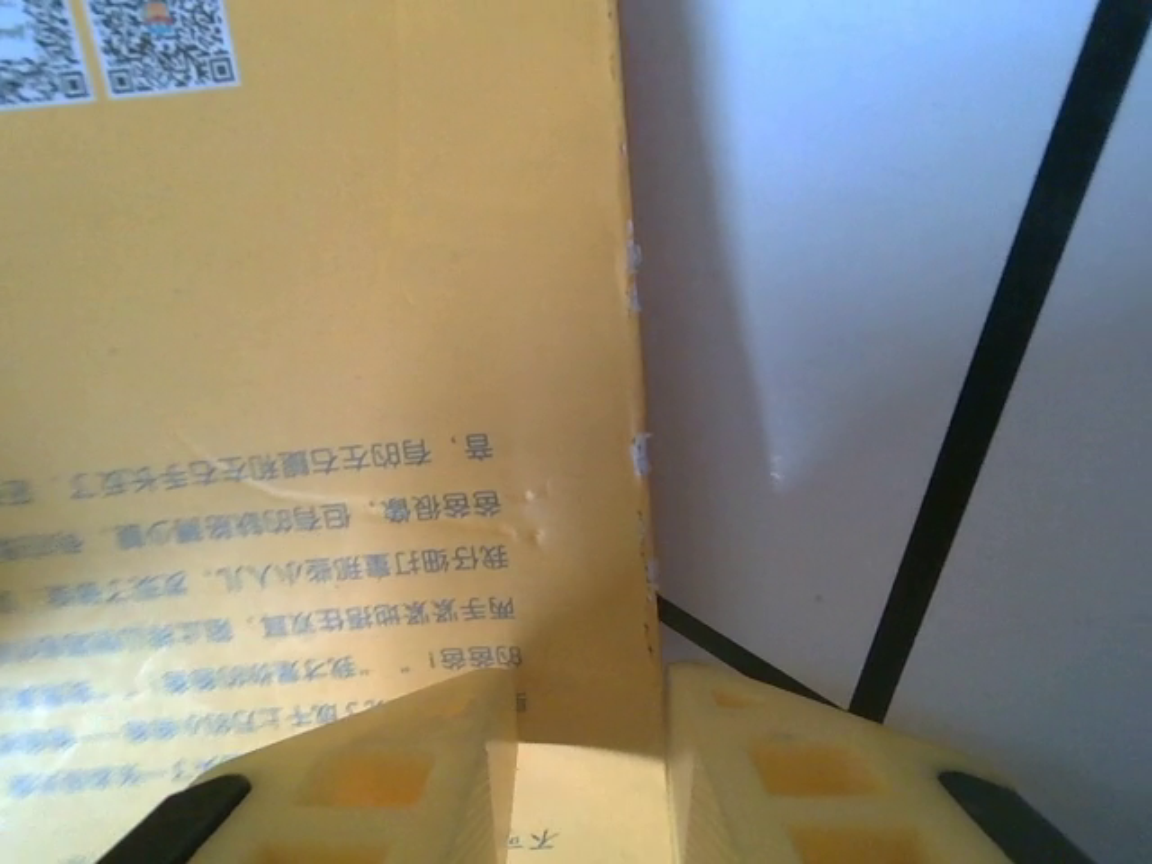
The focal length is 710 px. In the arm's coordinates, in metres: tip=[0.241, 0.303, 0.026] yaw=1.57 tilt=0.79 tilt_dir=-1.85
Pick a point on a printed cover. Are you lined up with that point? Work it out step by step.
Printed cover: pixel (324, 326)
Going straight down, the gripper lands at: (591, 701)
Offset right in the picture: about -0.017 m
Offset up in the picture: about 0.050 m
Picture right, in the arm's axes = (cos(yaw), sin(yaw)) = (cos(1.57), sin(1.57)) = (0.001, 1.000)
Picture up, in the arm's axes = (-sin(yaw), cos(yaw)) = (-1.000, 0.001)
Move = offset right * picture right + offset up * picture up = -0.017 * (0.001, 1.000) + 0.050 * (-1.000, 0.001) = (-0.050, -0.017) m
Target = tip + move = (0.241, 0.303) + (-0.050, -0.017) = (0.191, 0.286) m
Length of the move = sqrt((-0.050)^2 + (-0.017)^2) = 0.053 m
Lined up (within 0.02 m)? 0.053 >= 0.02, so no
